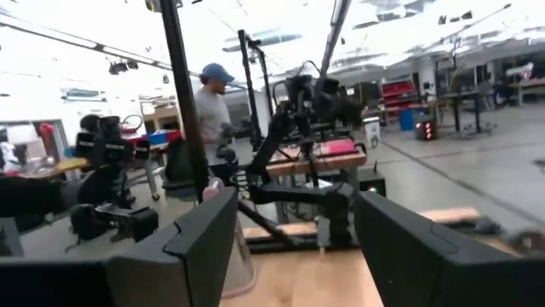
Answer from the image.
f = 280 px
- Order the surface at (x=48, y=240) and the surface at (x=198, y=270) by distance to the camera: which is closest?
- The surface at (x=198, y=270).
- What's the range from the camera to the surface at (x=502, y=177)? (Unit: m)
- ~3.24 metres.
- Which object, the surface at (x=387, y=80) or the surface at (x=18, y=158), has more distance to the camera?
- The surface at (x=387, y=80).
- How far does the camera sit from the surface at (x=479, y=101)? (Unit: m)
- ~5.53 metres.
- How far off is the surface at (x=522, y=28) from whoever took this picture? (Unit: m)
- ~5.07 metres.
- Next, the distance between the surface at (x=48, y=240) and the surface at (x=198, y=270). (Unit: m)
- ~4.38 metres.
